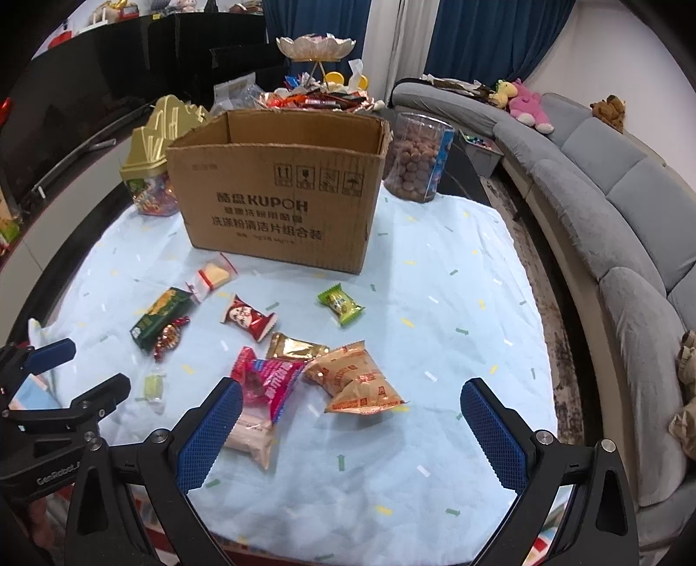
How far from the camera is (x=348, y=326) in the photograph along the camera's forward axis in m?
0.276

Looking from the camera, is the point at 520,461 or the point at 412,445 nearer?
the point at 520,461

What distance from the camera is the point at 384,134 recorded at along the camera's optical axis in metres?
0.243

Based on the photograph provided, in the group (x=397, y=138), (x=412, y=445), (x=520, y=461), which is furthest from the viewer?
(x=397, y=138)

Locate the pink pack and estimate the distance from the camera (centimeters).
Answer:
(266, 383), 19.8 centimeters

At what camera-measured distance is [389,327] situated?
279mm

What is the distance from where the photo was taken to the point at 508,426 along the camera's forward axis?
2.81 inches

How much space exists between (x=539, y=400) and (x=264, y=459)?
11.35 inches

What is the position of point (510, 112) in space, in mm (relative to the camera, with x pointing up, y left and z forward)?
(1602, -1355, 1574)

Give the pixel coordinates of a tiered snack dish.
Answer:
(318, 60)

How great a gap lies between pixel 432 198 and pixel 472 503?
1.488 ft

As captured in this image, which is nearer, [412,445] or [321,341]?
[412,445]

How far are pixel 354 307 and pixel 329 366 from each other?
0.256ft

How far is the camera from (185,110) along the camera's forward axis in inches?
12.14

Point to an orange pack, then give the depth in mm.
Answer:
(357, 383), 197 mm

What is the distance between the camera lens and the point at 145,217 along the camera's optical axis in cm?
35.2

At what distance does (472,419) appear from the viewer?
0.311ft

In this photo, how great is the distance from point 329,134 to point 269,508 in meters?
0.418

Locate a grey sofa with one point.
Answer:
(609,209)

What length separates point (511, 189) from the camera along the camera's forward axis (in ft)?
4.557

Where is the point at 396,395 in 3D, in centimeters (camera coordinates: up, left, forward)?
(-7.8, -3.7, 20.9)
